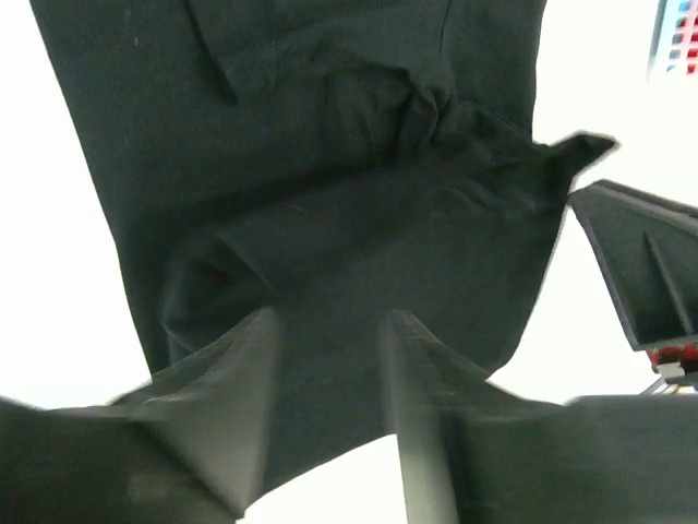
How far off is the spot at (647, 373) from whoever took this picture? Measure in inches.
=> I'd estimate 23.1 inches.
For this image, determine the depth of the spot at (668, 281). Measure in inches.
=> Estimated at 7.6 inches.
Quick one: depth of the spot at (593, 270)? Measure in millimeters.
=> About 407 millimeters from the camera.
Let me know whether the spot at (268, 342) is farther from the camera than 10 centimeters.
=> yes
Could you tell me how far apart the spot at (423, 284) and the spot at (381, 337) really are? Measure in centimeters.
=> About 4.1 centimeters, straight-line.
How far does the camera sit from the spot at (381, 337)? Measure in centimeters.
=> Roughly 25.5 centimeters from the viewpoint.
